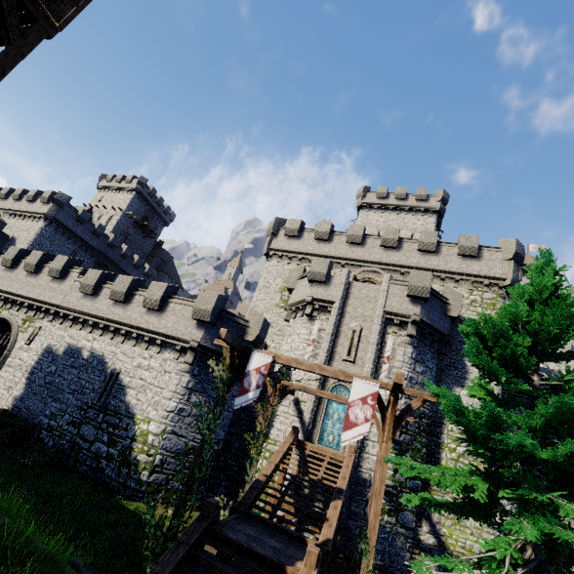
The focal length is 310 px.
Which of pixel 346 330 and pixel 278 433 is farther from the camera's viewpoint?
pixel 346 330

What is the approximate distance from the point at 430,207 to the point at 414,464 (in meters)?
39.7

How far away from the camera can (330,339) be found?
68.5 feet

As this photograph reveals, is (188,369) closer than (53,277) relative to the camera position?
Yes

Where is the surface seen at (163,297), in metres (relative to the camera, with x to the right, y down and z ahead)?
(-8.10, 0.69, 20.29)

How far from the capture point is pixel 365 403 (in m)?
9.74

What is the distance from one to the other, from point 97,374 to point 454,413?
2048cm

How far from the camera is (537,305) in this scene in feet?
25.9

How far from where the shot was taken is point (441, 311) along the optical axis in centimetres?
2168

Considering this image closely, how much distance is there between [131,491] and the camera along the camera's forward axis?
15811 mm

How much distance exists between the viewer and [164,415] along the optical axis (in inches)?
683

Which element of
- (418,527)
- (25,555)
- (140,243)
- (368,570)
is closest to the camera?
(25,555)

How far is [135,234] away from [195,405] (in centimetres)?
5691

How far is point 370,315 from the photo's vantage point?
2153cm

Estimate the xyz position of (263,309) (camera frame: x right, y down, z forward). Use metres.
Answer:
(-2.14, 2.06, 27.65)

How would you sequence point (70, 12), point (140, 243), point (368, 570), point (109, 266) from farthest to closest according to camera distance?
point (140, 243), point (109, 266), point (70, 12), point (368, 570)

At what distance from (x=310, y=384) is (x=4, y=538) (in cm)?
1716

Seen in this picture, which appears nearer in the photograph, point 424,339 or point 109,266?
point 424,339

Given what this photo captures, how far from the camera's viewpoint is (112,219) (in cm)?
5596

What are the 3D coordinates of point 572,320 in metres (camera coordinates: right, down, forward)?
(6.68, 0.80, 7.43)

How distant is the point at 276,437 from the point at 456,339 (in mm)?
14523

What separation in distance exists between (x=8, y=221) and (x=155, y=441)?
4272 cm

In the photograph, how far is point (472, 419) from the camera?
6.60 metres
